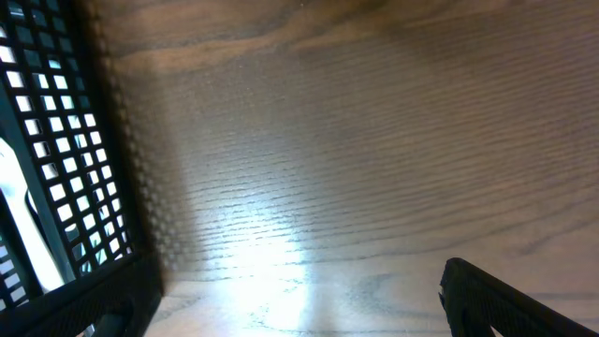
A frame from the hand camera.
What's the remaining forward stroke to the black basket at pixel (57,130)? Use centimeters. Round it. 9
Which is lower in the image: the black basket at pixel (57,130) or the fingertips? the fingertips
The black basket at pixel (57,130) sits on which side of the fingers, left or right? left
